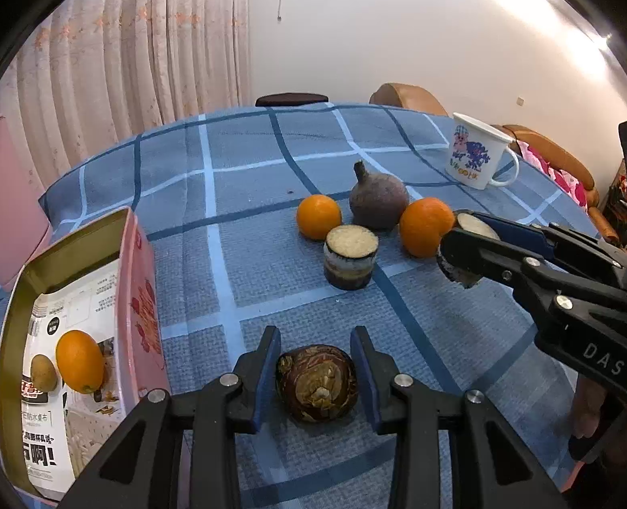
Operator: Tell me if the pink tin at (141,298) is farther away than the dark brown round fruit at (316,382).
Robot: Yes
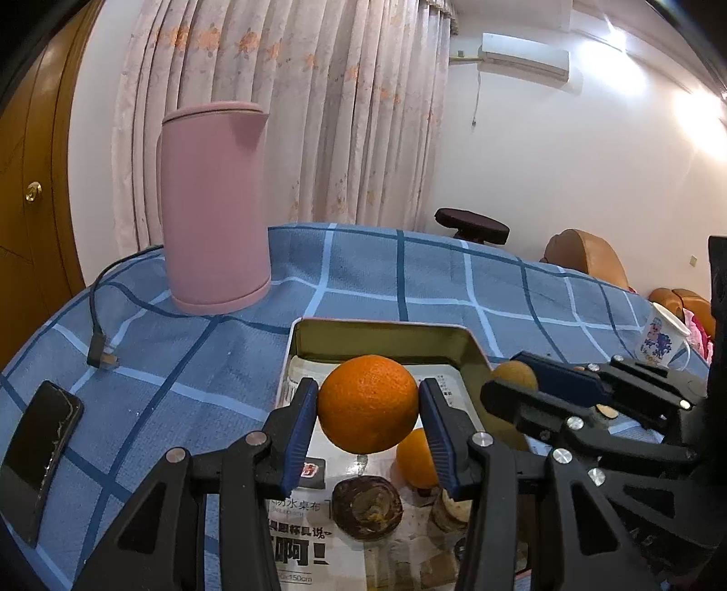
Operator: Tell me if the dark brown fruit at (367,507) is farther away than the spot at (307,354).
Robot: No
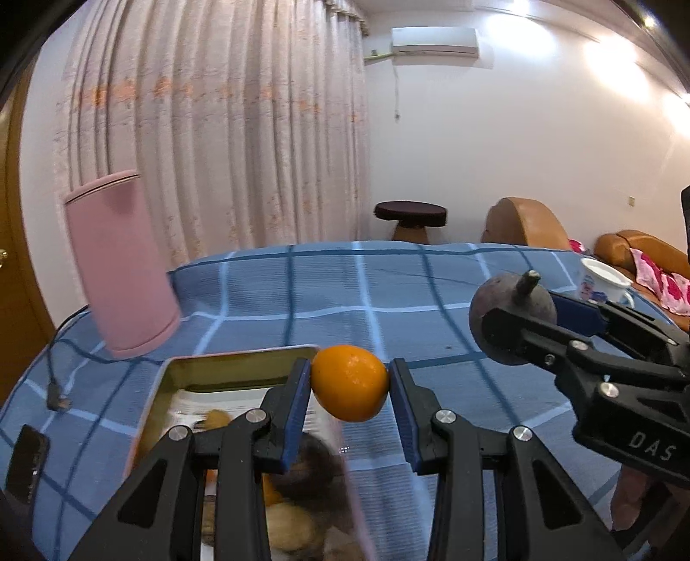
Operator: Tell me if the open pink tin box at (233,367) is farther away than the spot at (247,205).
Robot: No
